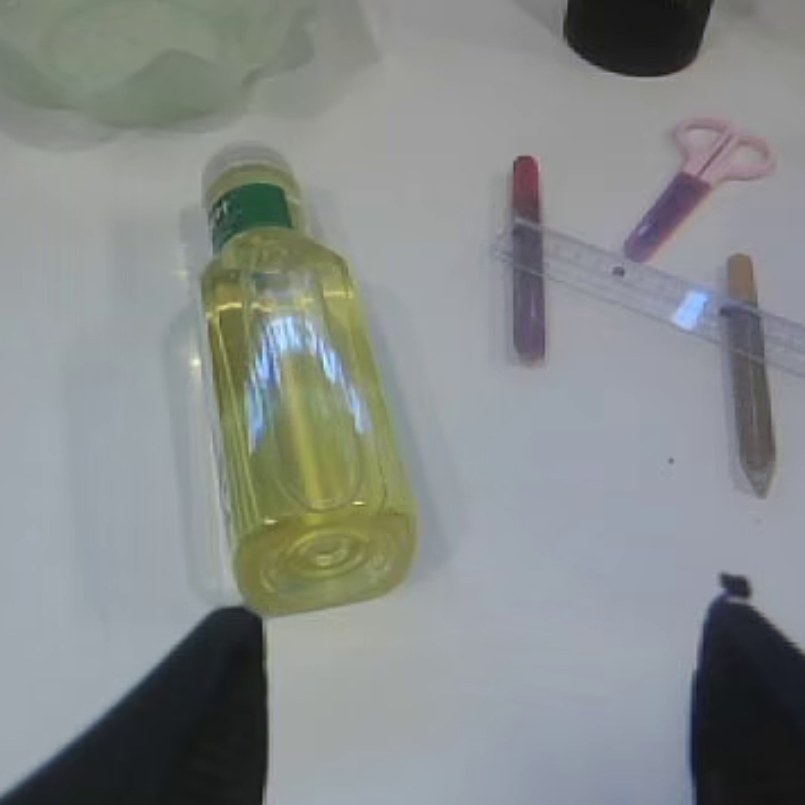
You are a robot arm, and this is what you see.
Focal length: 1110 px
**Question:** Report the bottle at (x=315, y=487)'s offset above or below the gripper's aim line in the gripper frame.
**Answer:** down by 0.087 m

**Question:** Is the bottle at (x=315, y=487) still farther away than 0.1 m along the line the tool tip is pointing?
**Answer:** yes

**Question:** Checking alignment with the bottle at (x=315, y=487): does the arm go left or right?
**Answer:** left

